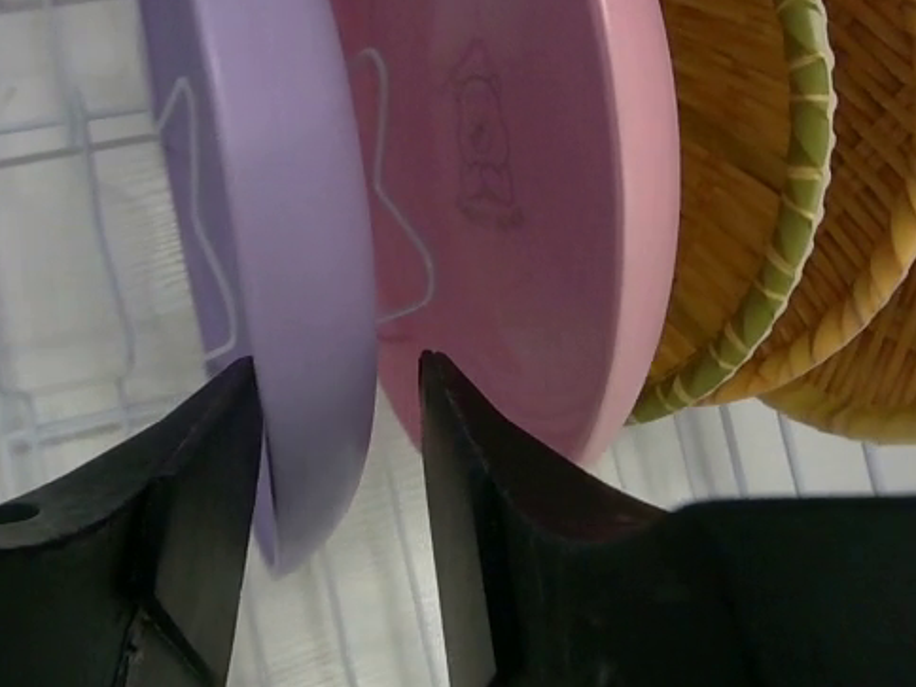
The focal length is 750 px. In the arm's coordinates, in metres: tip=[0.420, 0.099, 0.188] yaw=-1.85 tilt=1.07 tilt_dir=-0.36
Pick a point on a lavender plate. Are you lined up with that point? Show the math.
Lavender plate: at (254, 139)
Where the gripper would land if lowered vertically: (341, 372)
Offset right in the image ≈ -0.016 m
Offset up in the image ≈ 0.030 m
Image right, in the arm's axes = (cos(yaw), sin(yaw)) = (cos(-1.85), sin(-1.85)) = (-0.276, -0.961)
Image up, in the arm's axes = (-sin(yaw), cos(yaw)) = (0.961, -0.276)
Move = offset right × image right + offset up × image up = -0.016 × (-0.276, -0.961) + 0.030 × (0.961, -0.276) = (0.033, 0.007) m
Target = tip + move = (0.420, 0.099) + (0.033, 0.007) = (0.453, 0.106) m
Distance to move = √(0.033² + 0.007²) = 0.034 m
Lined up (within 0.02 m)? 0.034 ≥ 0.02, so no
